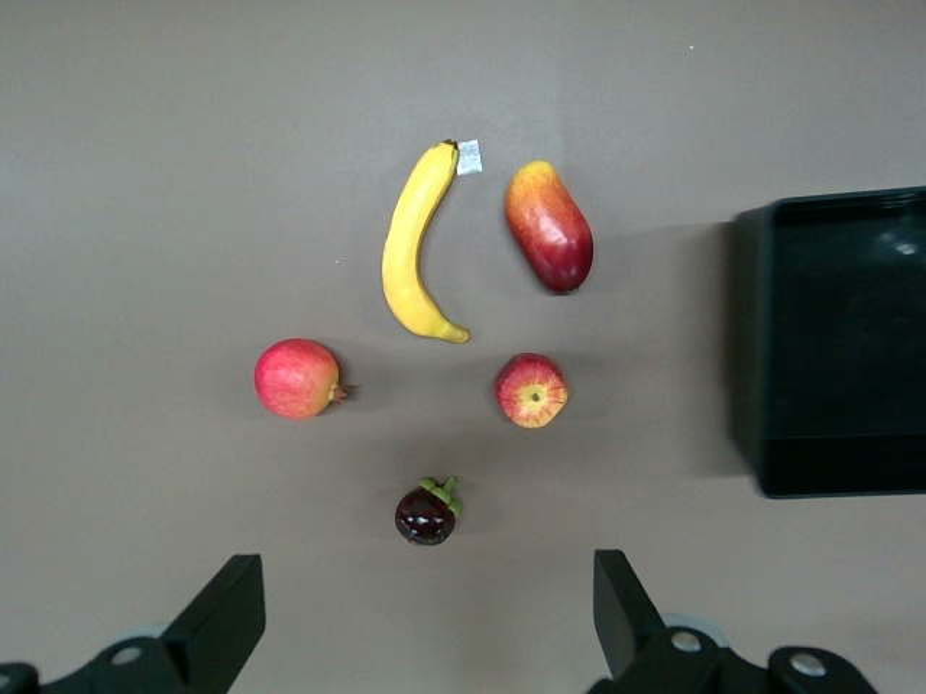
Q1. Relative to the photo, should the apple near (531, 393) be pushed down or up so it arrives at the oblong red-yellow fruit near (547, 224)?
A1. up

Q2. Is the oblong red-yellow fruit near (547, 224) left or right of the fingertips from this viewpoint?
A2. right

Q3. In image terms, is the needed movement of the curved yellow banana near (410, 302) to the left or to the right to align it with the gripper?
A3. right

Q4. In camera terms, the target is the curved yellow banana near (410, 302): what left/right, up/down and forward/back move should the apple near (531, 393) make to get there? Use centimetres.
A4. left by 11.3, up by 8.5, forward by 1.5

